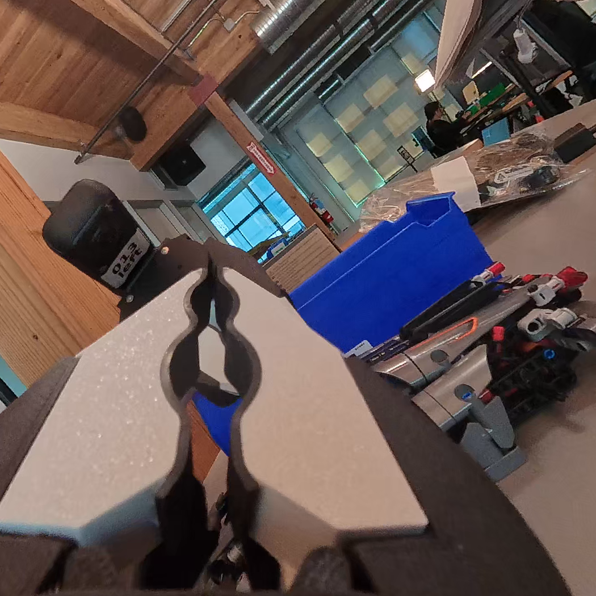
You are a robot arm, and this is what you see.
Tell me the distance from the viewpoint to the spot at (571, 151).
Estimated at 0.667 m.

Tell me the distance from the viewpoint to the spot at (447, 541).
Estimated at 0.066 m.

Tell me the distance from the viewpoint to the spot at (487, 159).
Estimated at 0.642 m.

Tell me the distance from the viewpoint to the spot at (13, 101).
Estimated at 3.630 m.

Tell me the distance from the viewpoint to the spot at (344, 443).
Estimated at 0.078 m.

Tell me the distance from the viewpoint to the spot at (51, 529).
Estimated at 0.056 m.

